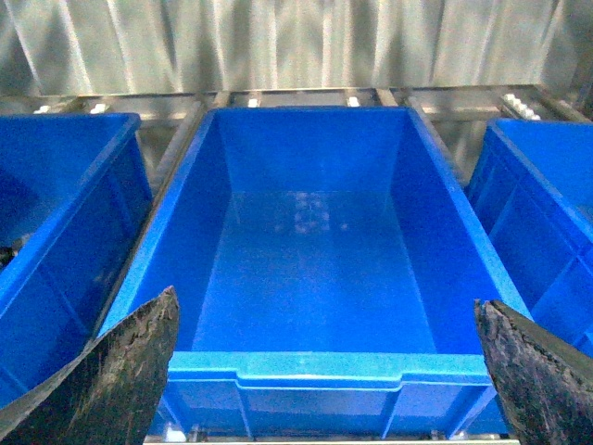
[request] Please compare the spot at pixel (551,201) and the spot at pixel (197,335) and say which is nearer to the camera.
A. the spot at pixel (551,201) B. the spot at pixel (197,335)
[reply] A
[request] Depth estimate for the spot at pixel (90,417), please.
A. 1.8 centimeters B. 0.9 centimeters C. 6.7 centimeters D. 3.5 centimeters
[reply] C
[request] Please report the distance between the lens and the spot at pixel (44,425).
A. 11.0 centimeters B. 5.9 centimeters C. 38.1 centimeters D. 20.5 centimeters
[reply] B
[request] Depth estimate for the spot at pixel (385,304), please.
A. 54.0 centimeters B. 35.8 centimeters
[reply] A
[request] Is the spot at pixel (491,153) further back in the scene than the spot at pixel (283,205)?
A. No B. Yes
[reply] A
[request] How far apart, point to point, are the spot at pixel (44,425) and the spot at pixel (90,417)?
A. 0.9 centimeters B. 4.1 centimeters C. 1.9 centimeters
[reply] A
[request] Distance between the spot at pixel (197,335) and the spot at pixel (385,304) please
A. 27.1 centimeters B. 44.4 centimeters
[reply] A
